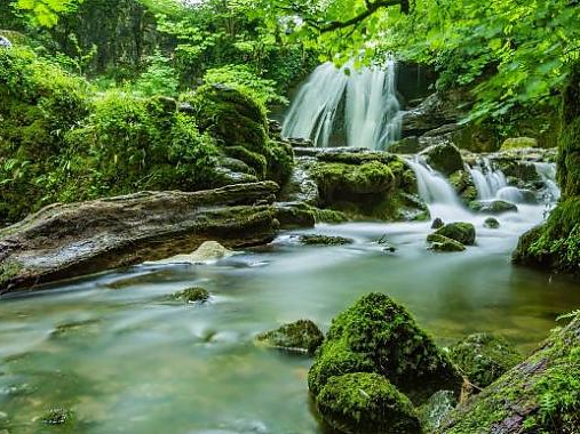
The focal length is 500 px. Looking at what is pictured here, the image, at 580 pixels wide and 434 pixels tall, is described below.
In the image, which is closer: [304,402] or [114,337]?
[304,402]

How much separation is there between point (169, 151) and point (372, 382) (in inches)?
284

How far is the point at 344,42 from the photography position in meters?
4.85

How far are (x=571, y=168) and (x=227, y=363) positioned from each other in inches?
170

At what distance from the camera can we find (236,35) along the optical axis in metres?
25.4

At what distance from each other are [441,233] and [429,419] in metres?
6.62

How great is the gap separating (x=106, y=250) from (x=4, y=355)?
8.46ft

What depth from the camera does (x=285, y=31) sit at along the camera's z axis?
4803 mm

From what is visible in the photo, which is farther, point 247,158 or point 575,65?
point 247,158

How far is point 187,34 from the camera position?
960 inches

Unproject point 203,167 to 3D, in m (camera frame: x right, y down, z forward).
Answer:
(-1.49, -0.86, 8.69)

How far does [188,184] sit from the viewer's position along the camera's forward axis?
28.0 feet

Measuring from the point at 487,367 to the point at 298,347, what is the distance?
4.39 ft

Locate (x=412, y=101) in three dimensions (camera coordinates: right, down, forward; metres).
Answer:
(5.71, -5.40, 22.82)

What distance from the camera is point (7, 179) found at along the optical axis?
9858 millimetres

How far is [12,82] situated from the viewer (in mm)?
10555

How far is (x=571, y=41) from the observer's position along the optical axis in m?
6.28

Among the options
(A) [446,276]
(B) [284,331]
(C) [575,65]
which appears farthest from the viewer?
(A) [446,276]

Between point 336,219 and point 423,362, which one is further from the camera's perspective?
point 336,219

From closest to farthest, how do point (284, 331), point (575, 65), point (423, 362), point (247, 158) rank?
point (423, 362), point (284, 331), point (575, 65), point (247, 158)

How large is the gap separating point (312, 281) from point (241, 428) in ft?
11.8

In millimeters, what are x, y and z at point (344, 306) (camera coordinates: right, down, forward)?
(556, 902, 4965)

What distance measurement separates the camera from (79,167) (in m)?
9.56
